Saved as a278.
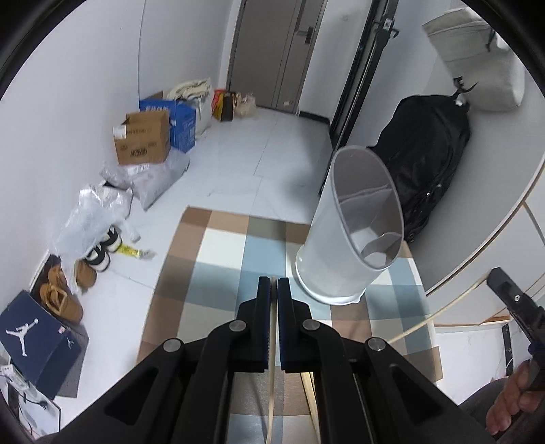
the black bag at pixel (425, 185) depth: 34.2 centimetres
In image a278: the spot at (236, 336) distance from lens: 7.1 centimetres
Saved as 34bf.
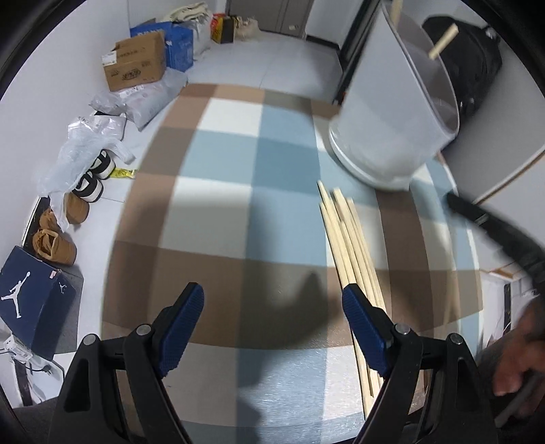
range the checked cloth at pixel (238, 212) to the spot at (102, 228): 62.7 centimetres
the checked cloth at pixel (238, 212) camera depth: 15.8 centimetres
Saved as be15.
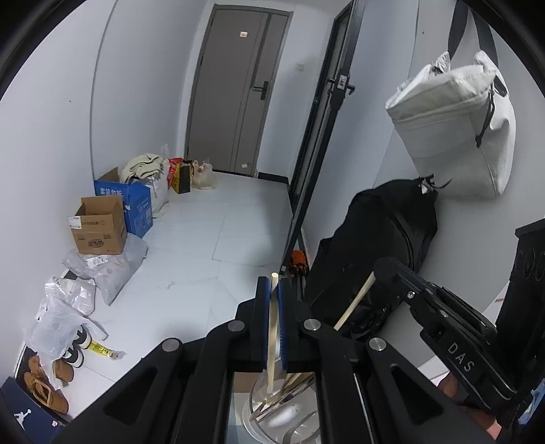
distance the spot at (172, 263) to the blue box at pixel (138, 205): 38.3 centimetres
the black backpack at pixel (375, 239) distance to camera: 36.9 centimetres
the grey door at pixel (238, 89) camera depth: 179.1 centimetres
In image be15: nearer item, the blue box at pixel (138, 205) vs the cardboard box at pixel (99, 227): the cardboard box
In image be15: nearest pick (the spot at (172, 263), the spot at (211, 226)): the spot at (172, 263)
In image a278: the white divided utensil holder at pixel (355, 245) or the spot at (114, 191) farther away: the spot at (114, 191)
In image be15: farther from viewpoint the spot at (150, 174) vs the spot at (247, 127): the spot at (247, 127)
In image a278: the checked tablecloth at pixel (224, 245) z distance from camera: 29.9 centimetres
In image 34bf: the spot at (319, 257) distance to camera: 15.7 centimetres
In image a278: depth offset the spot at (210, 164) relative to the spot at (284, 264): 84.8 centimetres
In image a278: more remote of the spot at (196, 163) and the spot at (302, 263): the spot at (196, 163)
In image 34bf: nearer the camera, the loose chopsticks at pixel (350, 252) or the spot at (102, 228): the loose chopsticks at pixel (350, 252)
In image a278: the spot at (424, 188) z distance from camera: 34.9 centimetres
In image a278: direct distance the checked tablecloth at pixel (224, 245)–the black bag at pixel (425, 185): 40.8 centimetres
